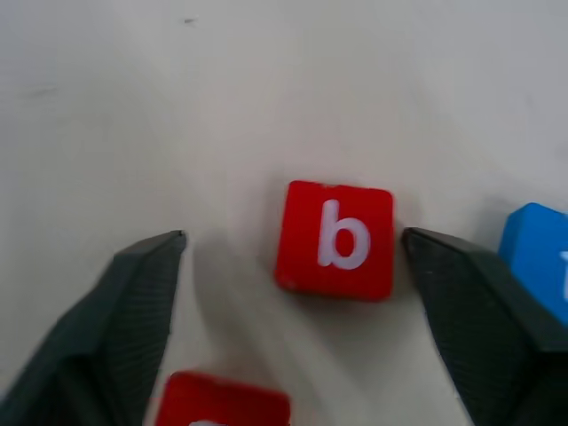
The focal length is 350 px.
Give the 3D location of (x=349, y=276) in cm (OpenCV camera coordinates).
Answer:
(1.9, 1.7, 9.3)

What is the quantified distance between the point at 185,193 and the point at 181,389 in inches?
2.27

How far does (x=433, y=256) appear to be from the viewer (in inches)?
3.43

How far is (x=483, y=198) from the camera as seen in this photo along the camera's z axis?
0.11 m

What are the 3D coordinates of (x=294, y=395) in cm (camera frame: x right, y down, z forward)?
(0.4, 4.9, 9.3)

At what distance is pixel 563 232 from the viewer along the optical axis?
0.10 m

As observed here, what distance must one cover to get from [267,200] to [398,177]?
4.3cm

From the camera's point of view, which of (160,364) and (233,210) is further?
(233,210)

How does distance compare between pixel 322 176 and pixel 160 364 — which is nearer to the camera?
pixel 160 364

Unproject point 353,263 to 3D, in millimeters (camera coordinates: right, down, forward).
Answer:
(20, 14, 94)

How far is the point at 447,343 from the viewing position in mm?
78

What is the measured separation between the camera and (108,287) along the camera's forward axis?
0.215ft

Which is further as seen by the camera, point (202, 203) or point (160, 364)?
point (202, 203)

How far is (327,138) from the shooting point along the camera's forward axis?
0.394 feet

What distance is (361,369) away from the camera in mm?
95

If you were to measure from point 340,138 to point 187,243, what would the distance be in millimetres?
61

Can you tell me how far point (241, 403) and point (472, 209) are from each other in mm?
89

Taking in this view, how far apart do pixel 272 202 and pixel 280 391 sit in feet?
0.18

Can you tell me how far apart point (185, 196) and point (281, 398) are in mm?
66

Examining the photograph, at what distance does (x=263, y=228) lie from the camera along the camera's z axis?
0.11 metres

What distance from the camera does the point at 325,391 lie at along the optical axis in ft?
0.31
